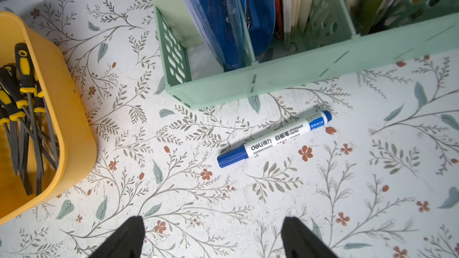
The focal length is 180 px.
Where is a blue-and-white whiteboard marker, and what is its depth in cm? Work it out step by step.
Location: (274, 138)
Edges: (218, 163), (330, 114)
Span in the image = √((330 − 218)² + (163 − 114)²) = 122 px
Real span ≈ 14.8 cm
Depth = focal length × real span / span in the image = 180 × 14.8 / 122 = 21.8 cm
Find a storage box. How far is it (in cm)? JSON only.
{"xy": [71, 121], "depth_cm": 24.1}
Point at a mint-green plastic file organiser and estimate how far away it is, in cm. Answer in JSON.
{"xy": [327, 68], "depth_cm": 19.4}
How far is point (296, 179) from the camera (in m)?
0.229
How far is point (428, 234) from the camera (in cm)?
20.2
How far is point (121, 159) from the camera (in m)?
0.268
